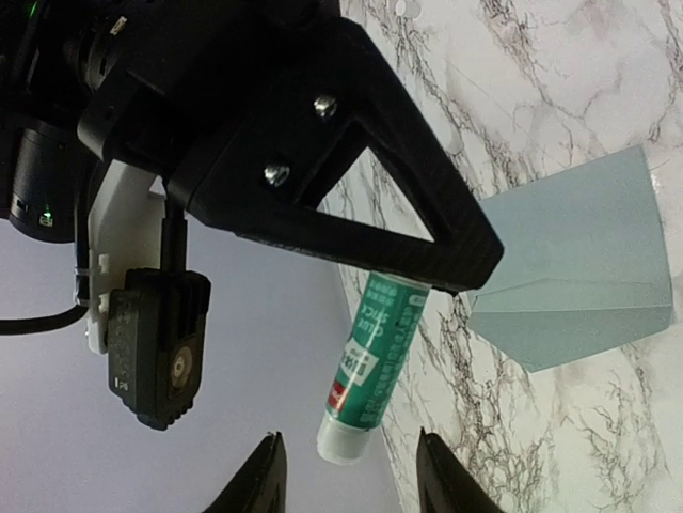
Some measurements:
- fingers closest to the envelope or the green glue stick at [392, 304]: the green glue stick
